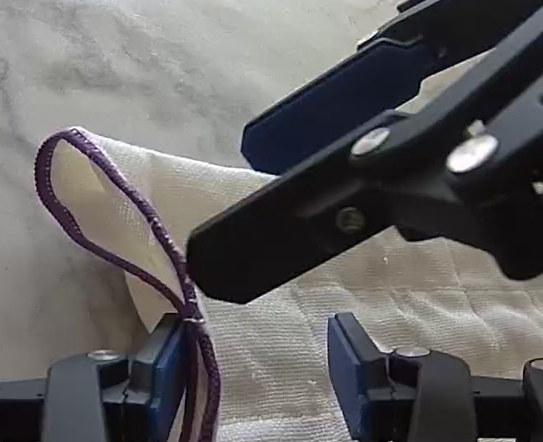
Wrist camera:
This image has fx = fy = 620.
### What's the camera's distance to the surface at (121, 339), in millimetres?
Close to 182 mm.

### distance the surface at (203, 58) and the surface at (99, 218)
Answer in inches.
Roughly 5 in.

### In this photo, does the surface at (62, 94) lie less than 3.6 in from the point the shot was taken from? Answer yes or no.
no

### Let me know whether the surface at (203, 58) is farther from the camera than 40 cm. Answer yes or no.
no

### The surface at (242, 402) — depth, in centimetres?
Somewhere near 19 cm.

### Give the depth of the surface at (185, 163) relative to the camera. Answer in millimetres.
228 mm.

